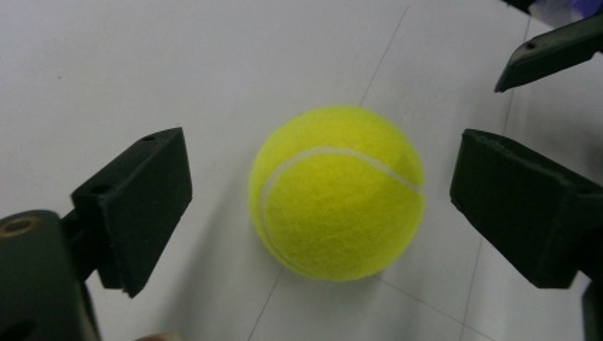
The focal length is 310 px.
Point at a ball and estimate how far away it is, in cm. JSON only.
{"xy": [337, 192], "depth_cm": 9.3}
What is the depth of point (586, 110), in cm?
23.2
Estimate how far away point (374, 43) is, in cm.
20.8
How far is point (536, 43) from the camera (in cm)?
13.0
